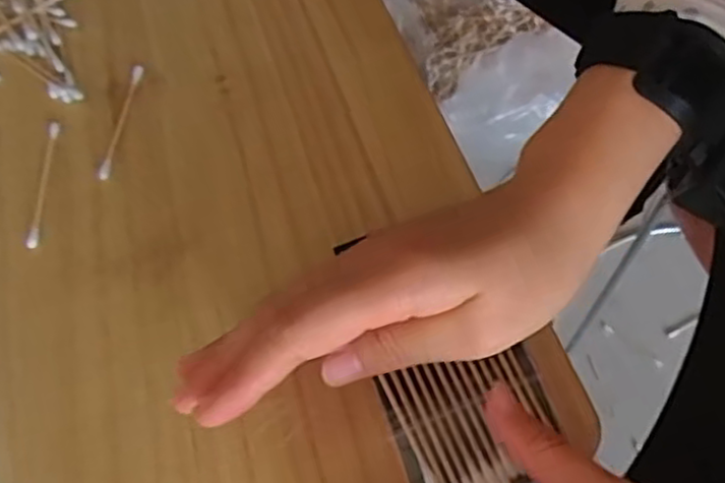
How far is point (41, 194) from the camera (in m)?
0.35
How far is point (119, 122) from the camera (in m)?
0.37
